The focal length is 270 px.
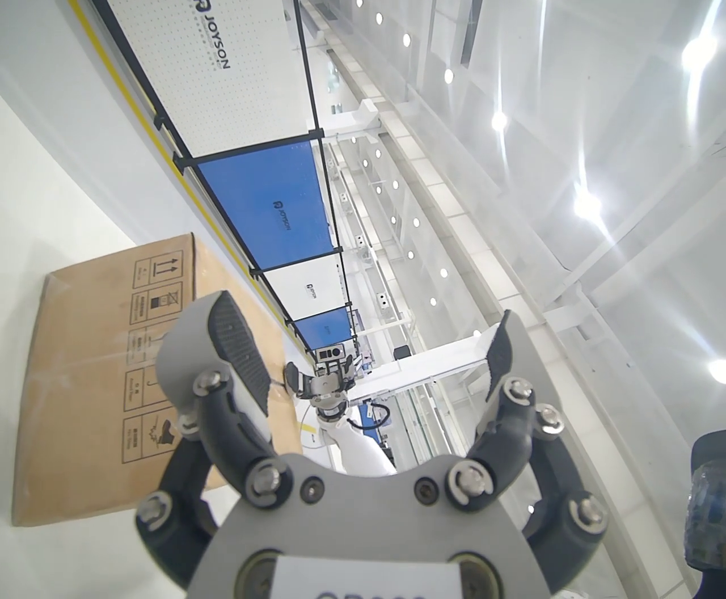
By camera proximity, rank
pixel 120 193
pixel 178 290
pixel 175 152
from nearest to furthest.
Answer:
pixel 178 290 < pixel 120 193 < pixel 175 152

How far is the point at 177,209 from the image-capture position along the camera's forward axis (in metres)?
1.922

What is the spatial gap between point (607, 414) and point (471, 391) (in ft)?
10.083

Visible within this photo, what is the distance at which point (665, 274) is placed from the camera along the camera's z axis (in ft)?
12.602

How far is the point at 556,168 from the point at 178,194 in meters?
5.899

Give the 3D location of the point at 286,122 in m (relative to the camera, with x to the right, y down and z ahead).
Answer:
(-0.642, -1.372, 2.043)

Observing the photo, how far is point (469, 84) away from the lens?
19.353 feet

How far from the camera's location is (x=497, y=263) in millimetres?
6637

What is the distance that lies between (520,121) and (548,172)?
1.183 metres

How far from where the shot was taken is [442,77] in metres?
6.499

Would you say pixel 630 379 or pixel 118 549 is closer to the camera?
pixel 118 549

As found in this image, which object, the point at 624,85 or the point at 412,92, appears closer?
the point at 624,85

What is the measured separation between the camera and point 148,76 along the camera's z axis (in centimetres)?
158.6

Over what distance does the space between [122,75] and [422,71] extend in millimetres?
7794

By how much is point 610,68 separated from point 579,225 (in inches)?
96.04

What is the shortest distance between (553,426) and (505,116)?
7.097m

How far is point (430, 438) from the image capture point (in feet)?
24.152

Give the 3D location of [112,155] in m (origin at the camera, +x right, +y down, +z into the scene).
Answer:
(-1.359, -0.758, 1.328)

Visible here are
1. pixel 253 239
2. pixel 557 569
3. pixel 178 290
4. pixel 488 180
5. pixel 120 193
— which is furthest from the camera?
pixel 488 180

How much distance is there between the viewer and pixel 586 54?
370.1cm

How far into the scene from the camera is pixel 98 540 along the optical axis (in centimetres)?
23.2

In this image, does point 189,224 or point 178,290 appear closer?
point 178,290

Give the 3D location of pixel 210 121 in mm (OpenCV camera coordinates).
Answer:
(-1166, -1304, 1898)
